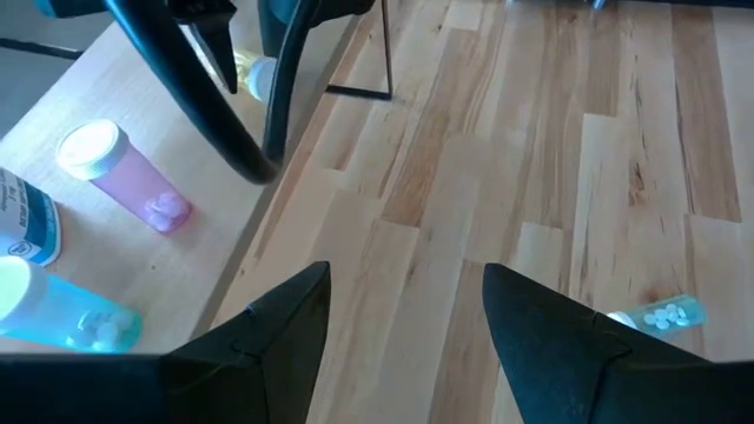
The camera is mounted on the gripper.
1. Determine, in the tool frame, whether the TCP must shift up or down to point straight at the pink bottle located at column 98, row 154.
It's up.
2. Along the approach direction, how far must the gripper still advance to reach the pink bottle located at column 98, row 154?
About 5.5 cm along the axis.
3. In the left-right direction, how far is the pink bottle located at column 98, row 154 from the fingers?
Roughly 12.4 cm left.
